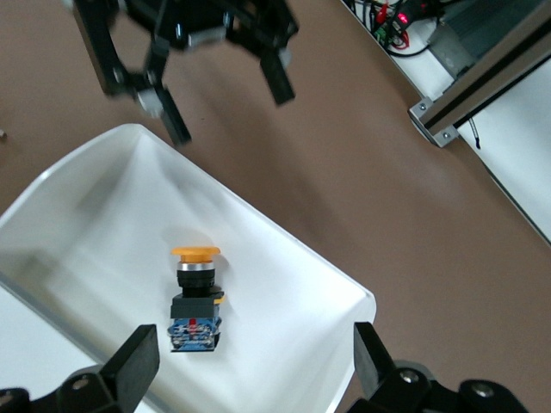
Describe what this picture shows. A push button with an orange cap lies in a white tray on a brown surface, with black gripper parts at the top and bottom of the view.
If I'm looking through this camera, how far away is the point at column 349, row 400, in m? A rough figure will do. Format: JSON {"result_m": 0.46}
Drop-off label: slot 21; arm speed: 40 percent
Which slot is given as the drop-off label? Slot 21
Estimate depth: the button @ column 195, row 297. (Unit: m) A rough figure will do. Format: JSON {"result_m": 0.25}
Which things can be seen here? A white tray, an orange-capped push button, black gripper parts, a metal frame bar and some wires.
